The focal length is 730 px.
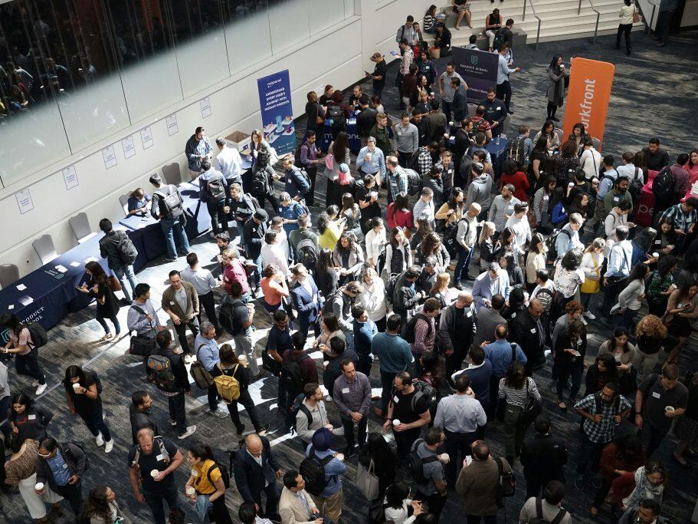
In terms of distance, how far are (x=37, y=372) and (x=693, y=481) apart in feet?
24.7

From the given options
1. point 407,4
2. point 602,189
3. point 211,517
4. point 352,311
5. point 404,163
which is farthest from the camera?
point 407,4

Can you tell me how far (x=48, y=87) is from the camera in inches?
419

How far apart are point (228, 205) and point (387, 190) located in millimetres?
2764

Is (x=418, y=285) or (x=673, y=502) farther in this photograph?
(x=418, y=285)

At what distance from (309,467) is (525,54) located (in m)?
14.4

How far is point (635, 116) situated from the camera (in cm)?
1496

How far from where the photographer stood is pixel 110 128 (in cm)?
1164

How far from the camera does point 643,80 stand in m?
16.5

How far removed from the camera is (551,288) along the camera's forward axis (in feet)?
27.4

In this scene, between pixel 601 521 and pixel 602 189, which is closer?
pixel 601 521

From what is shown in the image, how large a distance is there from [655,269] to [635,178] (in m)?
2.10

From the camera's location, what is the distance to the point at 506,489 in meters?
6.41

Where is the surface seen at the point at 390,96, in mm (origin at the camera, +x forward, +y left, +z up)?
(16495, -929, 3723)

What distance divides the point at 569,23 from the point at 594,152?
29.8 feet

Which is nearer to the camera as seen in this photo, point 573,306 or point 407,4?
point 573,306

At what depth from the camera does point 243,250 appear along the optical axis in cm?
1144

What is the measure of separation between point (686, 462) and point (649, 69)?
11834mm

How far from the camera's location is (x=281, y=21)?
47.3ft

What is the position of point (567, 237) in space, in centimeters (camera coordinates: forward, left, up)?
(932, -276, 31)

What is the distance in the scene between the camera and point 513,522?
7.26 m

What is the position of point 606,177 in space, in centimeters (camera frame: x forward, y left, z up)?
(1046, -364, 119)

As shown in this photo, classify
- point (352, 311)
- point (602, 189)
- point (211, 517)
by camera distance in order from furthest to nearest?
1. point (602, 189)
2. point (352, 311)
3. point (211, 517)
